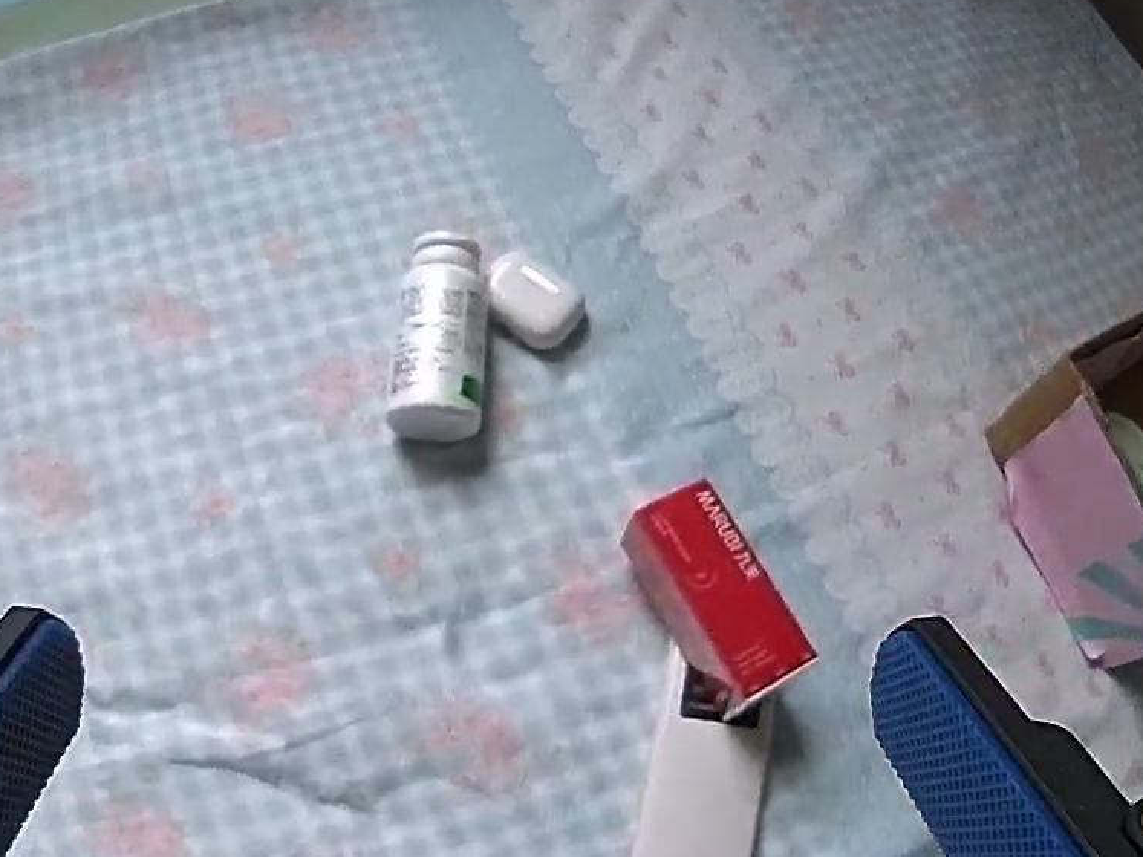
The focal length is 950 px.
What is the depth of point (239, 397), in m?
0.500
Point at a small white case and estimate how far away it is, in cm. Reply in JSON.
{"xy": [536, 303], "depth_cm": 52.2}
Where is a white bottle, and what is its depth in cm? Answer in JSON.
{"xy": [442, 345], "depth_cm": 47.5}
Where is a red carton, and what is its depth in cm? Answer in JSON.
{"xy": [689, 551], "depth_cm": 41.9}
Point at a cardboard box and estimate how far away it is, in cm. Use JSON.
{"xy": [1131, 586], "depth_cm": 40.9}
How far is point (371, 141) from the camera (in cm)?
59.2
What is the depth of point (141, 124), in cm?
58.8
